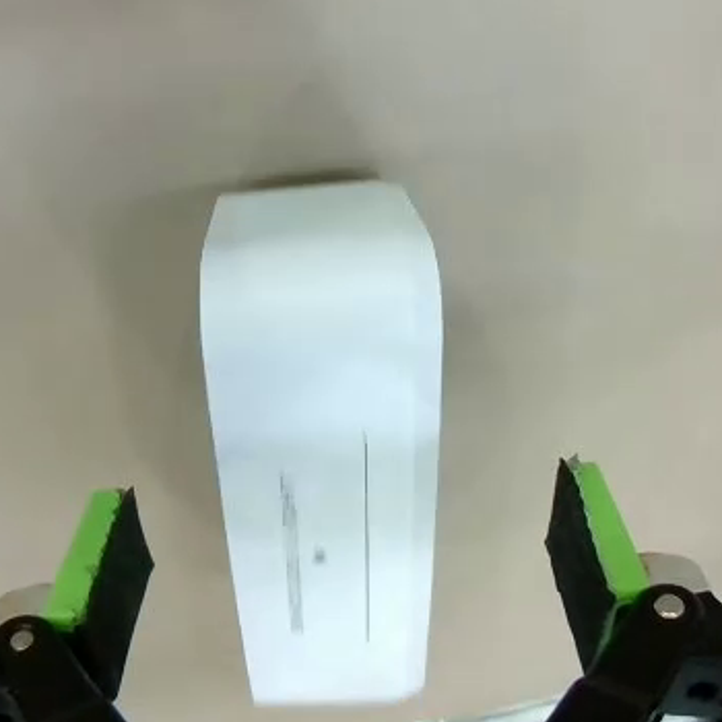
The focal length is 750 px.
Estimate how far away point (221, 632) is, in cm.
26.6
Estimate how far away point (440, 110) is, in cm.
20.0
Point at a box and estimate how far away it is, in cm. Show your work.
Position in the image: (320, 428)
Opposite edges: (213, 443), (438, 443)
Span in pixels = 438 - 213 = 225 px
Real span: about 4.6 cm
Depth = focal length * real span / span in pixels = 750 * 4.6 / 225 = 15.3 cm
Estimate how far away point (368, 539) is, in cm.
15.9
